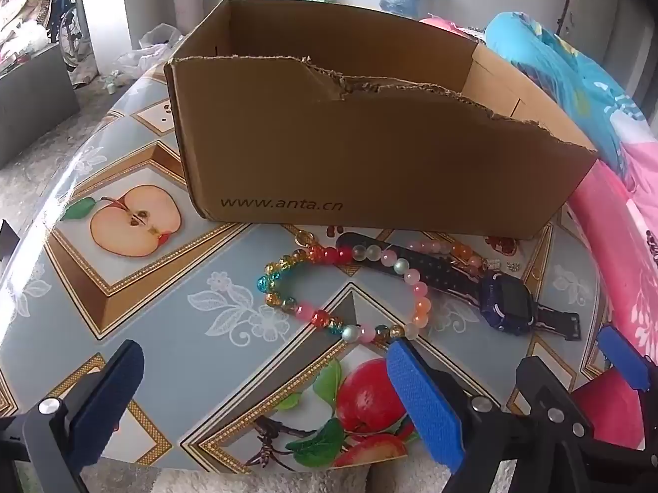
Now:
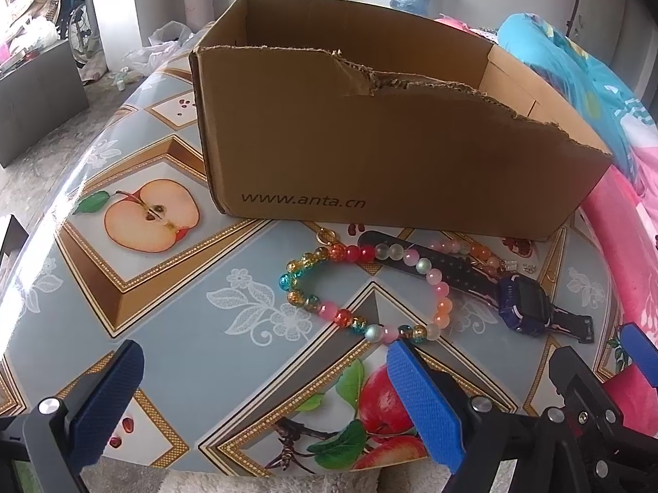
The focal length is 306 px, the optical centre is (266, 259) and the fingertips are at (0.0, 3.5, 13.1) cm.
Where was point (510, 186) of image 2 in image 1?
[490, 185]
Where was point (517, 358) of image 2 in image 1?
[499, 356]
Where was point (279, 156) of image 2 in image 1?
[254, 162]
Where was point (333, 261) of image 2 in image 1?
[311, 263]
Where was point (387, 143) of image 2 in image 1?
[361, 146]
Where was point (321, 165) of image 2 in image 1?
[296, 169]
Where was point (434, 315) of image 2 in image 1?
[412, 315]
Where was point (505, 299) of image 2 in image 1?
[486, 298]
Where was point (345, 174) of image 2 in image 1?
[320, 178]
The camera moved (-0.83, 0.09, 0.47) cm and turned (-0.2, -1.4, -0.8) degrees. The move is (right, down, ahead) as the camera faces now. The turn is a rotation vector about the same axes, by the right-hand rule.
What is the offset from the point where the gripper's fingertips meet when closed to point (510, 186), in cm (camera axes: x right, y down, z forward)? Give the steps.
Match in image 1: (490, 185)
Lens distortion: too large to triangulate
Estimated depth ≈ 15.1 cm
Right of the camera ≈ 16.2 cm
Down from the camera ≈ -4.9 cm
Offset = (right, down, depth) - fingertips = (16.2, -4.9, 15.1) - (0.0, 3.5, 13.1) = (16.2, -8.4, 2.0) cm
Between the fingers? no
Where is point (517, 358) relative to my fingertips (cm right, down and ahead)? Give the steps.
Match in image 1: (499, 356)
Lens distortion: too large to triangulate
Estimated depth ≈ 14.5 cm
Right of the camera ≈ 16.8 cm
Down from the camera ≈ 6.6 cm
Offset = (right, down, depth) - fingertips = (16.8, 6.6, 14.5) - (0.0, 3.5, 13.1) = (16.8, 3.1, 1.4) cm
Between the fingers? no
